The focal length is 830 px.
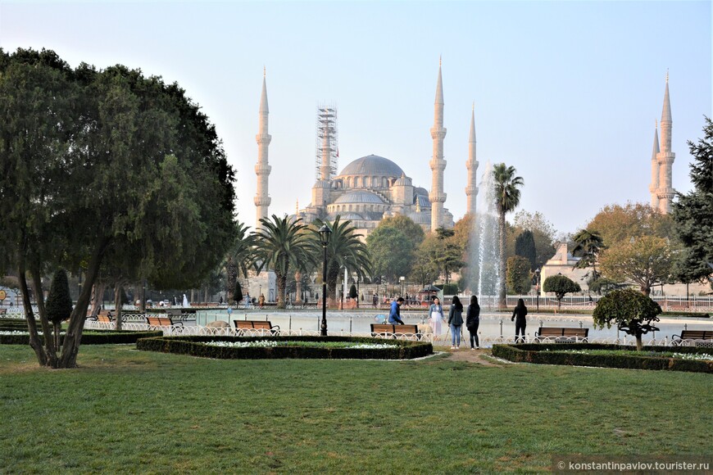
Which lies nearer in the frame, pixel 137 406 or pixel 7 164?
pixel 137 406

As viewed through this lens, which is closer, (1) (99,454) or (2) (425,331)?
(1) (99,454)

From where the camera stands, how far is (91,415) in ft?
28.2

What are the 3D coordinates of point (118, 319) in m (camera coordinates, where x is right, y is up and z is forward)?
(-6.95, -2.40, 24.14)

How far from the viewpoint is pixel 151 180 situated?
12.8 metres

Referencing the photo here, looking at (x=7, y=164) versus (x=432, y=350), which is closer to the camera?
(x=7, y=164)

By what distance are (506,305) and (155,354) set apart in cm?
3026

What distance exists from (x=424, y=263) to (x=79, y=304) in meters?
64.1

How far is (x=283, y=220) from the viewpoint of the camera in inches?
1698

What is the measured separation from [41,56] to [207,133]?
4536mm

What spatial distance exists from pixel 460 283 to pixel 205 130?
51728mm

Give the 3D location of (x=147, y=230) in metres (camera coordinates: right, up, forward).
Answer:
(-3.24, 0.11, 12.79)

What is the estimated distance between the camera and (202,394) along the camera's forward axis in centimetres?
1020

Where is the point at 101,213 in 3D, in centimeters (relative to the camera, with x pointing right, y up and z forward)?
(-397, 38, 1285)

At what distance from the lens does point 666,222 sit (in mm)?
64938

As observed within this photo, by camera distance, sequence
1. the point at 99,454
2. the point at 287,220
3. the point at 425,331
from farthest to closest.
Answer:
the point at 287,220
the point at 425,331
the point at 99,454

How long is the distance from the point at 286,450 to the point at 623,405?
440cm

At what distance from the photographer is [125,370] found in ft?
42.9

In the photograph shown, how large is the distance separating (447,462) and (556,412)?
2.75 m

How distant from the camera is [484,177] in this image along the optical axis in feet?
153

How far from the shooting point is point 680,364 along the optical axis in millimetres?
13586

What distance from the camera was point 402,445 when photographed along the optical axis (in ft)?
24.0

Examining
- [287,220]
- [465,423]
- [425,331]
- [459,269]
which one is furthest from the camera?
[459,269]
